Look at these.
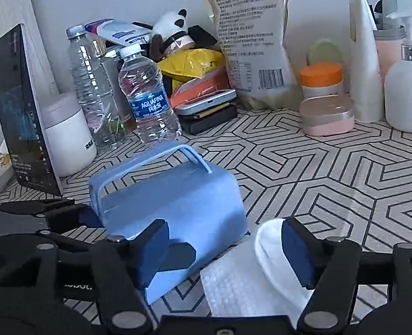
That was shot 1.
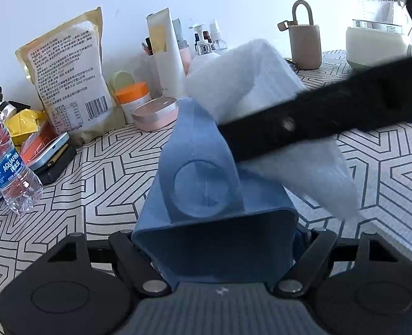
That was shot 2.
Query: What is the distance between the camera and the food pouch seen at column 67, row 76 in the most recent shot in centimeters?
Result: 31.4 cm
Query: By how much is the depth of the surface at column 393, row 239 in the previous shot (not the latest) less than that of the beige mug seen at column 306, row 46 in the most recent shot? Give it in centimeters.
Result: 21.7 cm
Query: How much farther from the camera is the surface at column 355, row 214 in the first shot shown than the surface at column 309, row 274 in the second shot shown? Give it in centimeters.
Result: 18.6 cm
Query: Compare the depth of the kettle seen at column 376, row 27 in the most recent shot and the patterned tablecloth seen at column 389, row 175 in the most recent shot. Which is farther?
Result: the kettle
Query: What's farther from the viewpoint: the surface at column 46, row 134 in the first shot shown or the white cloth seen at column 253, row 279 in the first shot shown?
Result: the surface at column 46, row 134 in the first shot shown
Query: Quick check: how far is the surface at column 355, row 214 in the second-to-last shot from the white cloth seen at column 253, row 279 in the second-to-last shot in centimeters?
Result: 10.8 cm
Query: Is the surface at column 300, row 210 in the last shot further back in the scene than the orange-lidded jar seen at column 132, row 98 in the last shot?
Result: no
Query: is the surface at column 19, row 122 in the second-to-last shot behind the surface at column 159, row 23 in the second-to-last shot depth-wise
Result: no
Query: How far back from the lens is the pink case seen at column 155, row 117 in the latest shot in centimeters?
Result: 33.6 cm
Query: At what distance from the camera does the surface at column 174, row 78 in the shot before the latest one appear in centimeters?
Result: 51.3 cm
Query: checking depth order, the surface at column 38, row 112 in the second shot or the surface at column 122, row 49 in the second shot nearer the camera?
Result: the surface at column 38, row 112 in the second shot
